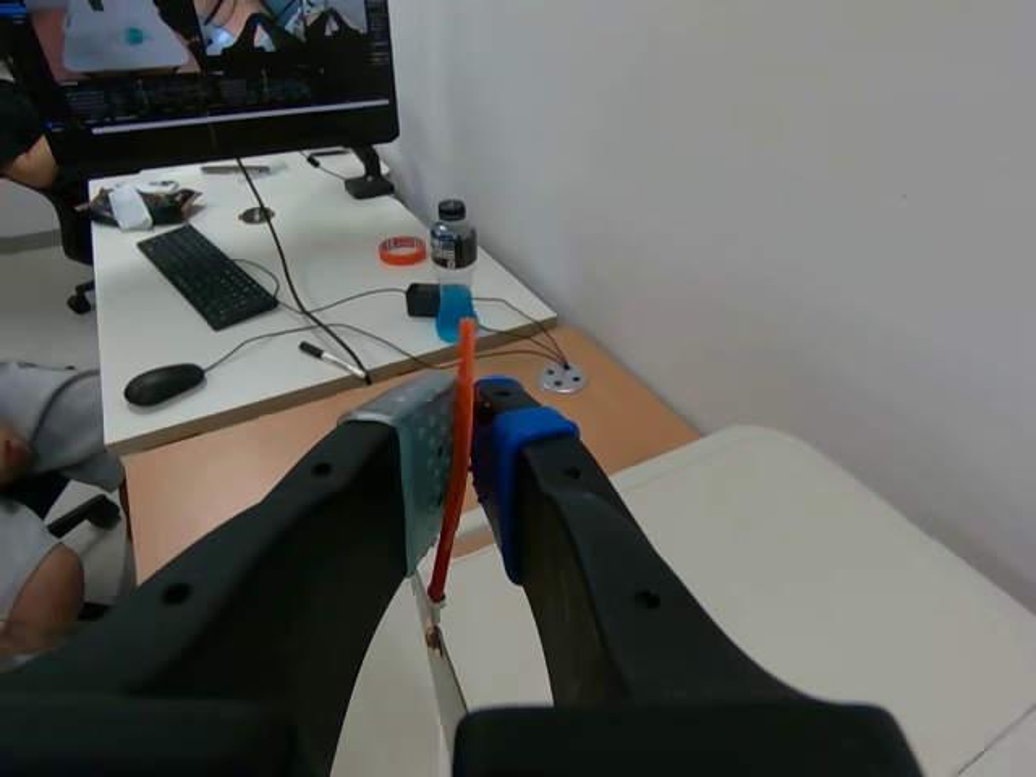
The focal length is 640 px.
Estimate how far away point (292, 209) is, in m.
1.410
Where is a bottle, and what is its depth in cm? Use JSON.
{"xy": [455, 238], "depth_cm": 91.2}
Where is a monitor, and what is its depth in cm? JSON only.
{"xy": [138, 84], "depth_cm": 105.0}
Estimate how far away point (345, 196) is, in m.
1.476
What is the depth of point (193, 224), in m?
1.340
